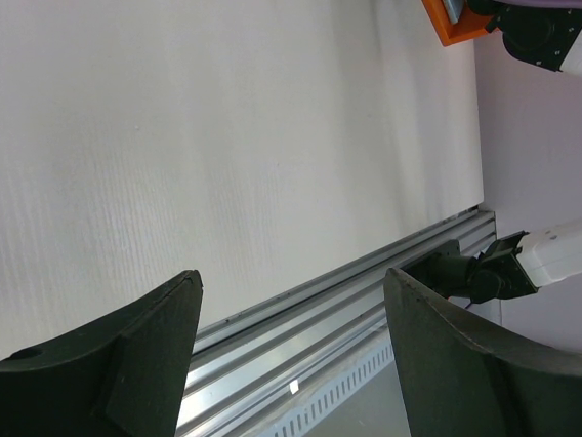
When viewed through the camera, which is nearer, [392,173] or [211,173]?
[211,173]

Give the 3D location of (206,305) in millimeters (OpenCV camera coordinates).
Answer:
(-72, 74, 340)

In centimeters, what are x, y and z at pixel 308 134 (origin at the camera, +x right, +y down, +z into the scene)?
(1.9, -8.9, 42.8)

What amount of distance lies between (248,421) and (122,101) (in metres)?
0.299

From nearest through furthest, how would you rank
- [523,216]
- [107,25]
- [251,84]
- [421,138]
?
[107,25] → [251,84] → [421,138] → [523,216]

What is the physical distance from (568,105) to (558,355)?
0.813 meters

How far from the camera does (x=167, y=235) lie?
12.23 inches

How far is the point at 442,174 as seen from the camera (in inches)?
26.26

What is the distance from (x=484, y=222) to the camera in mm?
806

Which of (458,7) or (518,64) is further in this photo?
(518,64)

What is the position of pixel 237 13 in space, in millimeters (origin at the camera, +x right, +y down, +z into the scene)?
(-48, -182, 358)

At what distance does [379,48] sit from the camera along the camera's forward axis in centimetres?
52.6

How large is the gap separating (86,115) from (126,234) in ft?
0.279

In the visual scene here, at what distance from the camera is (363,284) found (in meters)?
0.505

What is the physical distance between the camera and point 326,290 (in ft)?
1.517

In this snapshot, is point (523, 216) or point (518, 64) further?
point (523, 216)

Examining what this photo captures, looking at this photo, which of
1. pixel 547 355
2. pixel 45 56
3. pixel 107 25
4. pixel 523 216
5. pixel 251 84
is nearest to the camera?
pixel 547 355

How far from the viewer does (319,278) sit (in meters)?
0.450

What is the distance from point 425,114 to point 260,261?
0.395 metres

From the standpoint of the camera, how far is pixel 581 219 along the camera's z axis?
47.5 centimetres

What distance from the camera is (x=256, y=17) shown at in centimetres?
37.4

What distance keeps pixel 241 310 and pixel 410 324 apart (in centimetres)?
27.0

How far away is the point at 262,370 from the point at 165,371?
297mm
